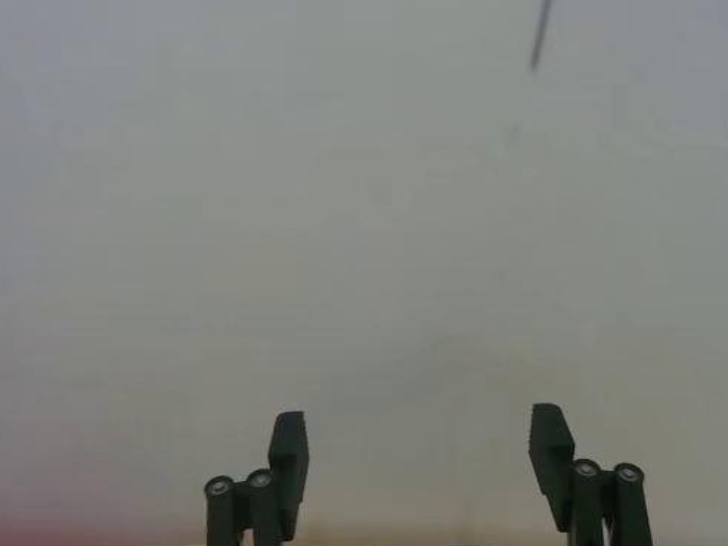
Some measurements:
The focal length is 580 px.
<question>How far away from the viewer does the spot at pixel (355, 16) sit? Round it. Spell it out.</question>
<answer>Twenty centimetres.</answer>
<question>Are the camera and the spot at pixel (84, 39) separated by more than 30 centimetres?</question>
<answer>Nope.</answer>
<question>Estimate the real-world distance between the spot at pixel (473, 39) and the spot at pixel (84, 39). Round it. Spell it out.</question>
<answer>Fifteen centimetres.</answer>
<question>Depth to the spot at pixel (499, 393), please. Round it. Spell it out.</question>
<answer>Twenty-six centimetres.</answer>
